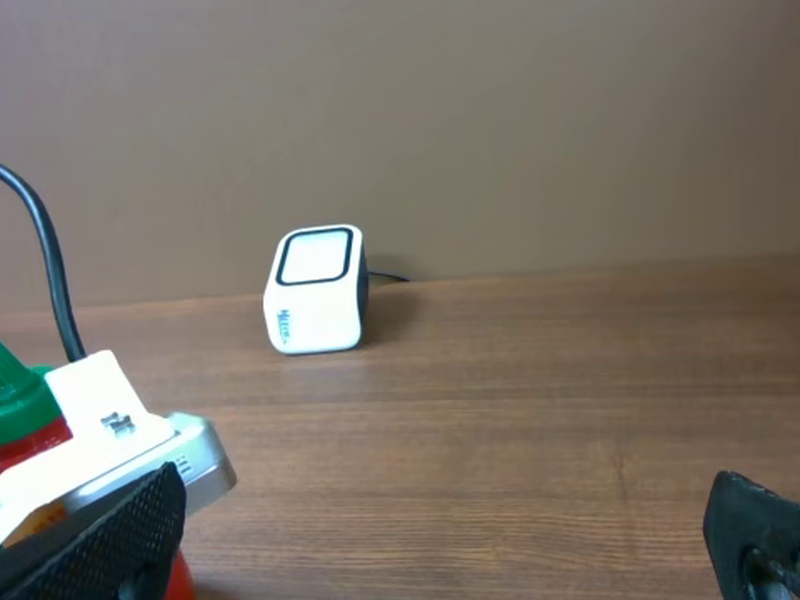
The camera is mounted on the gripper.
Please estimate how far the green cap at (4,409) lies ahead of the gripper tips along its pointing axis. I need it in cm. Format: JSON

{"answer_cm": 9}

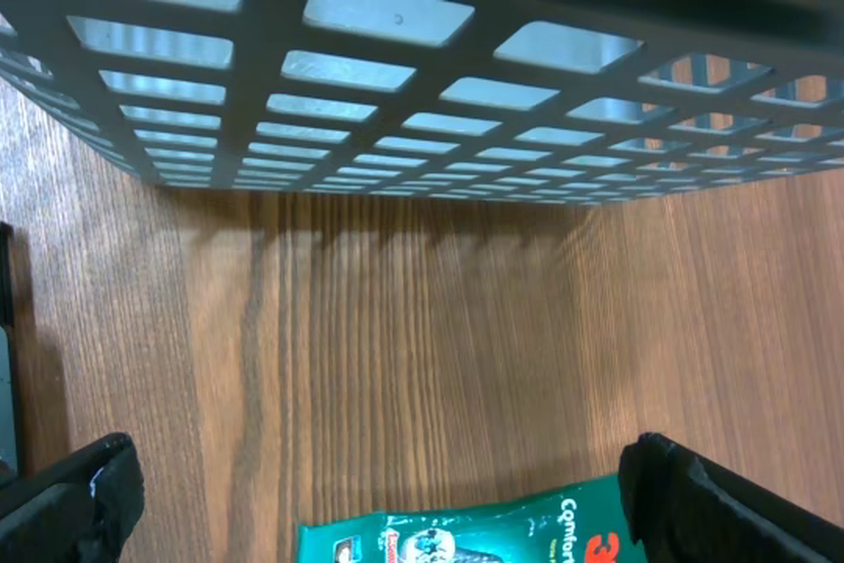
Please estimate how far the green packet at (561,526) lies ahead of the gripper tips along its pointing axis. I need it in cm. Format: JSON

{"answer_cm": 17}

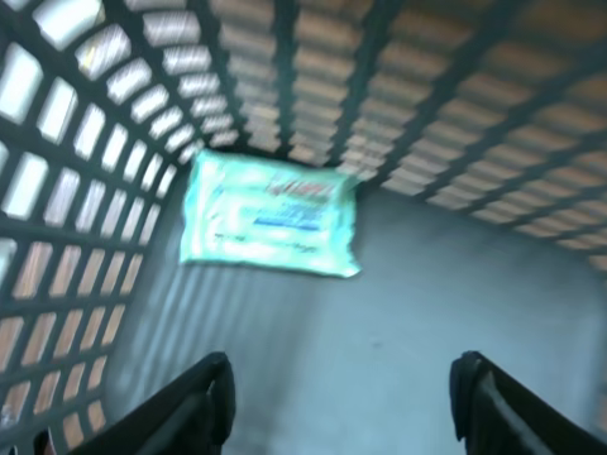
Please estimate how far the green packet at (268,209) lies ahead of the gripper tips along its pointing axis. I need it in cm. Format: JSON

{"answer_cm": 19}

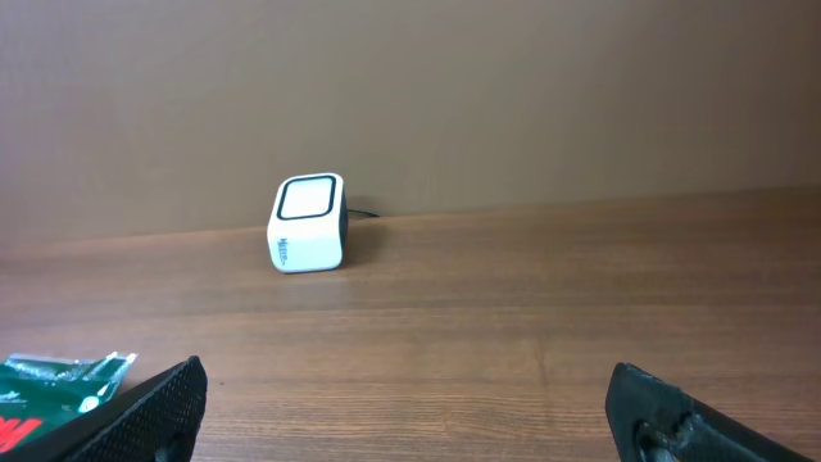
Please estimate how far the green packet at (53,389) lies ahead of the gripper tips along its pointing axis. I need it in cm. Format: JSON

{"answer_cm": 19}

